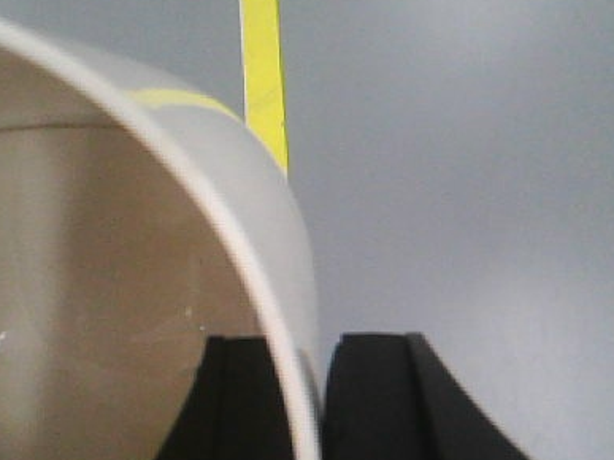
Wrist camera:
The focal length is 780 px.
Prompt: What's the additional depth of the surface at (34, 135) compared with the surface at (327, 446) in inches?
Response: 3.4

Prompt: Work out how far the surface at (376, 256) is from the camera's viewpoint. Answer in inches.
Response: 44.1

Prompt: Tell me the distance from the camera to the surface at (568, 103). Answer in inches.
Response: 44.8

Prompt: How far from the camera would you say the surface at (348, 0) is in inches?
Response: 46.1

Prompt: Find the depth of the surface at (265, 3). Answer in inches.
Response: 46.0

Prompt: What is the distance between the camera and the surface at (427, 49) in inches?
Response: 45.5

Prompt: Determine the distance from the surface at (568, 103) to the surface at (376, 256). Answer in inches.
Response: 14.2

